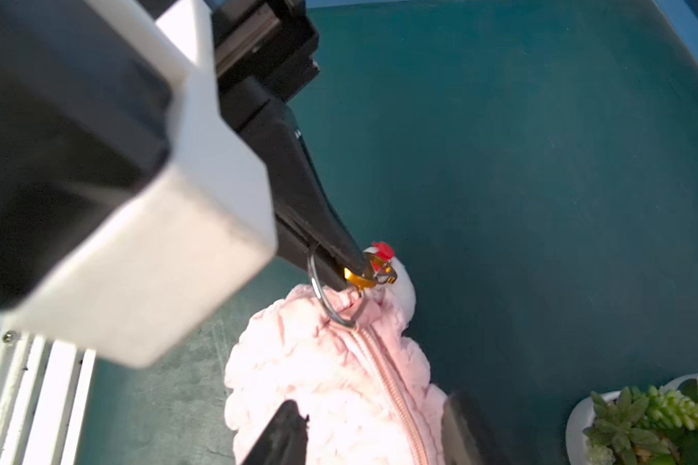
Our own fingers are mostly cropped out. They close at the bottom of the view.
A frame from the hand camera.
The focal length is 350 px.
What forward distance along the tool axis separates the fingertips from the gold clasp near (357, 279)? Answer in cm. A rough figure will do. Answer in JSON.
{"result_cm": 8}
